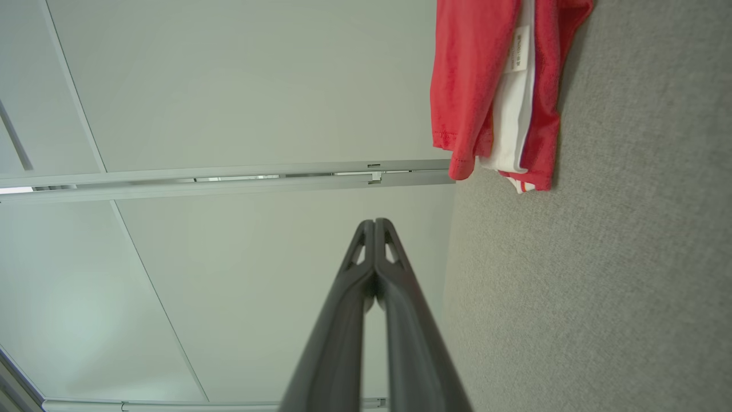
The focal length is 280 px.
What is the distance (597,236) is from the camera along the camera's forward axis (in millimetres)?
148

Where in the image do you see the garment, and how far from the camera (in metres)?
[492,86], 0.190 metres

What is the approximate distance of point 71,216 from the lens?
2.436ft

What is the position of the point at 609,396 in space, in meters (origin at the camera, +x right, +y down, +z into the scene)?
(0.130, 0.103, 0.145)

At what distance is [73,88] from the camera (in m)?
0.64

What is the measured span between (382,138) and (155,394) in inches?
51.53

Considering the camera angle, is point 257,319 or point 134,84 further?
point 257,319

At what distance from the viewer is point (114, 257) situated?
0.80 meters

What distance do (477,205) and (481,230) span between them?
0.03 meters

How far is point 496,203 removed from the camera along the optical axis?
0.25 metres

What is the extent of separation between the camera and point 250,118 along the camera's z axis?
0.69 metres

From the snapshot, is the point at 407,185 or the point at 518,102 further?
the point at 407,185

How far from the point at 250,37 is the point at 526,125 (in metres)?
0.66

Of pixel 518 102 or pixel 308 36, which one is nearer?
pixel 518 102

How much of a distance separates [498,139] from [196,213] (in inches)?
32.01

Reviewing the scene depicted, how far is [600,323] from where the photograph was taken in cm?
14.9

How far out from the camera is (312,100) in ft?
2.24

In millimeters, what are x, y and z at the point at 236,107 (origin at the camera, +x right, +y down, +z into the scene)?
(-317, -237, 684)
